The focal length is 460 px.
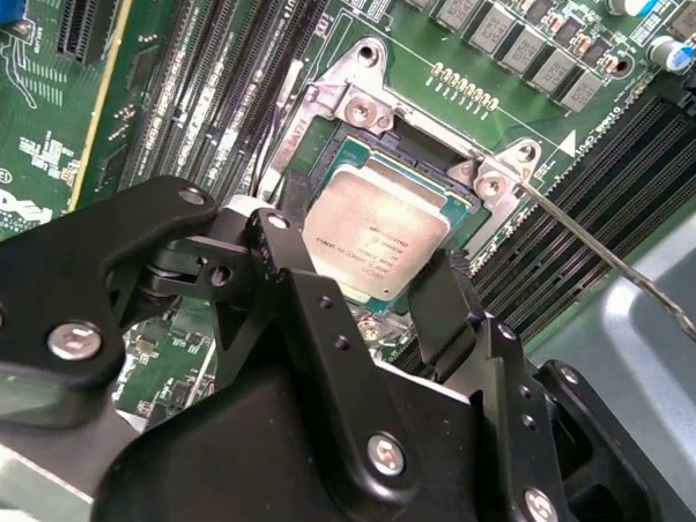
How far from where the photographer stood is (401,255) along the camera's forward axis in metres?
0.15

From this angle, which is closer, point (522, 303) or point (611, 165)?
point (611, 165)

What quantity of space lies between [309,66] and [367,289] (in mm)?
74

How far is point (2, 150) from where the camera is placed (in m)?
0.14

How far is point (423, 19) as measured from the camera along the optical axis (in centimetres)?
11.7

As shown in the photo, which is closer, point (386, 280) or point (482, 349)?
point (482, 349)

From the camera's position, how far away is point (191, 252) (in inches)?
3.79

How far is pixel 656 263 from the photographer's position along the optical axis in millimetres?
161

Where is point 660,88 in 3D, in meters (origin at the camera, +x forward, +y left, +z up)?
(0.125, -0.085, 0.047)

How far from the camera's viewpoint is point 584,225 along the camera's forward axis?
15.2 cm

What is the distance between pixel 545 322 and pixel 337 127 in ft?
0.36

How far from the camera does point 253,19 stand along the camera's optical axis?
0.12m

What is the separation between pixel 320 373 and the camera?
71 millimetres

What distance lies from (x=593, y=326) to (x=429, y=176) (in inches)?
3.48

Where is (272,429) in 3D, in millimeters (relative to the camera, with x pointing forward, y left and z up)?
(66, 11, -24)

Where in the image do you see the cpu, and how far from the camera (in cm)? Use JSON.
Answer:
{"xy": [375, 238], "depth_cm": 14.7}

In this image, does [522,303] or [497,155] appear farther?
[522,303]

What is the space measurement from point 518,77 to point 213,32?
83mm

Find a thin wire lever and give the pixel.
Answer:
(599, 254)
